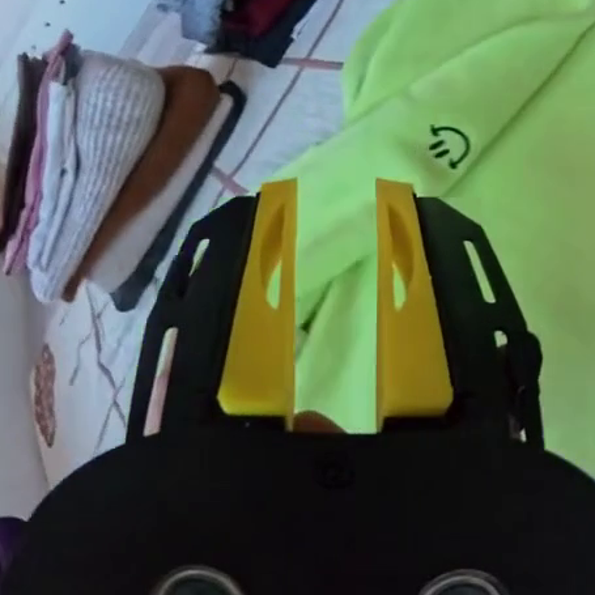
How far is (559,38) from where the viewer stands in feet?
0.672

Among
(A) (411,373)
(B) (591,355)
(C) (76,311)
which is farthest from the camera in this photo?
(C) (76,311)

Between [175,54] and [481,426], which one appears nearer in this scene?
[481,426]

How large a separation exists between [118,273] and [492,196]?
58.9 centimetres

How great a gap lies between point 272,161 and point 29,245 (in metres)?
0.413

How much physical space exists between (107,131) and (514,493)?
1.892 feet

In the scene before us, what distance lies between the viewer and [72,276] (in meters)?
0.554

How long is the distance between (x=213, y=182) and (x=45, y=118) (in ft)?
0.957

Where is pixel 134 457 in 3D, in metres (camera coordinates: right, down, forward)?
(-0.027, 0.028, 0.058)

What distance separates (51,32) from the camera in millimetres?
1631

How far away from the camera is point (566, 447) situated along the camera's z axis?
0.666 ft

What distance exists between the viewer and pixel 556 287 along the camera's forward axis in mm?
223

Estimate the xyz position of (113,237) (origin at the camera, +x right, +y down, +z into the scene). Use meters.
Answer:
(-0.304, -0.084, 0.561)

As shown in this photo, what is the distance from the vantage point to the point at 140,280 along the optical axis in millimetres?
646

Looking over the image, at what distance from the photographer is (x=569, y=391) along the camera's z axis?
0.209 meters

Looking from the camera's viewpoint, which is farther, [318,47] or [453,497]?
[318,47]

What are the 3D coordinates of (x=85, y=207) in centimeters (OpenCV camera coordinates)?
(-32.5, -11.8, 49.8)

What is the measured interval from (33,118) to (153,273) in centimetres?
33.8

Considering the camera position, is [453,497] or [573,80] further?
[573,80]

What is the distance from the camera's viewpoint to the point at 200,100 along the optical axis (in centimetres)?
51.9

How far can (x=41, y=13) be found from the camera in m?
1.536

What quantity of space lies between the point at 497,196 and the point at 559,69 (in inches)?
5.23

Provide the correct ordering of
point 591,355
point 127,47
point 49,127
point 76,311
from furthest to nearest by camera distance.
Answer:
point 127,47, point 76,311, point 49,127, point 591,355
